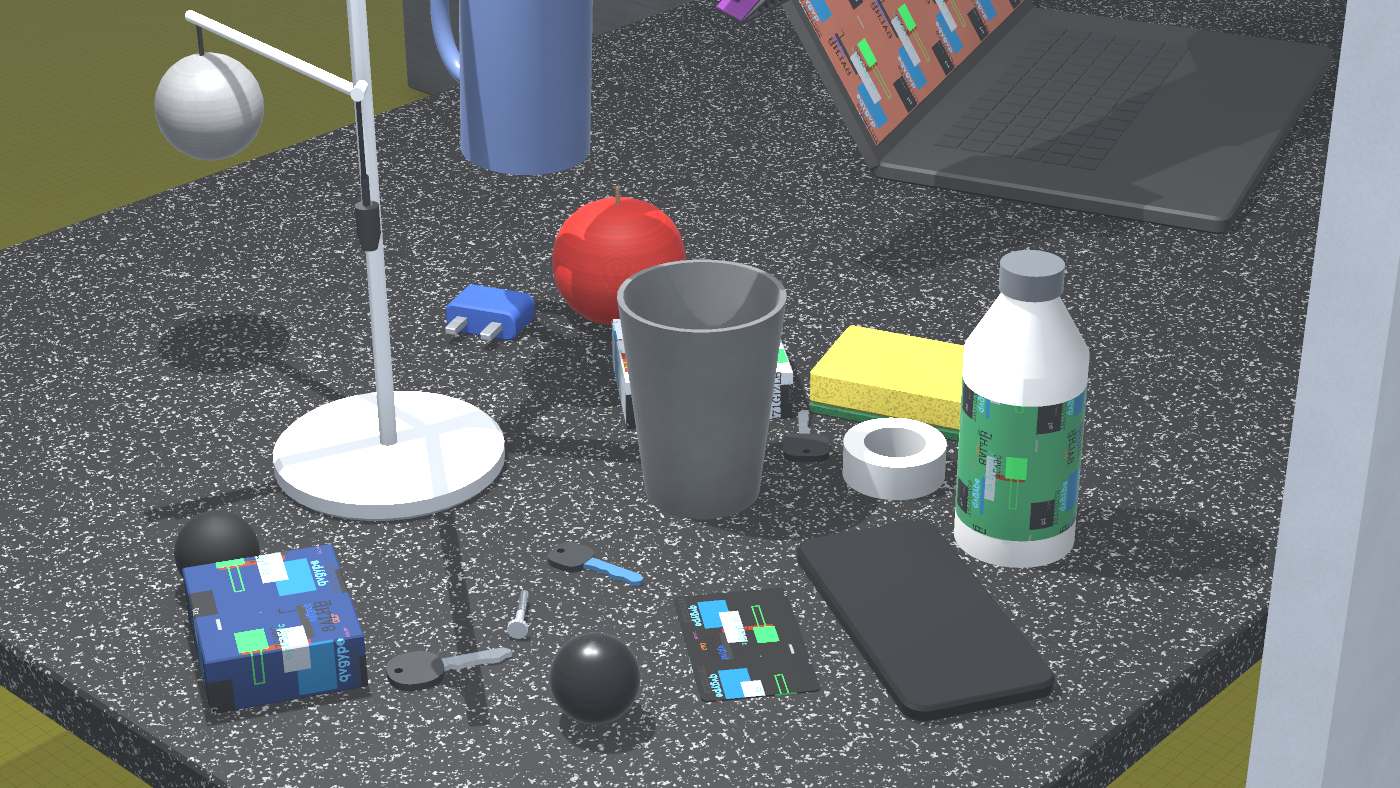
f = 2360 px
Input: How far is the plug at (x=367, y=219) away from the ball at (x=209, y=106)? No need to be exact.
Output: Best guess: 25 cm.
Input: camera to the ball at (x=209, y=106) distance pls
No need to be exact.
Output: It's 122 cm away.
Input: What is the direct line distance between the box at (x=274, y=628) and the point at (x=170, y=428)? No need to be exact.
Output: My estimate is 26 cm.
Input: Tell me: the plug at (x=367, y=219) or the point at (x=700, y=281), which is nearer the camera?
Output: the plug at (x=367, y=219)
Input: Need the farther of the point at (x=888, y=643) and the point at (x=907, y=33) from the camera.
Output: Probably the point at (x=907, y=33).
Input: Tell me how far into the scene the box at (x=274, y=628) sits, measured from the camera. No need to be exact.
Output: Estimated at 105 cm.
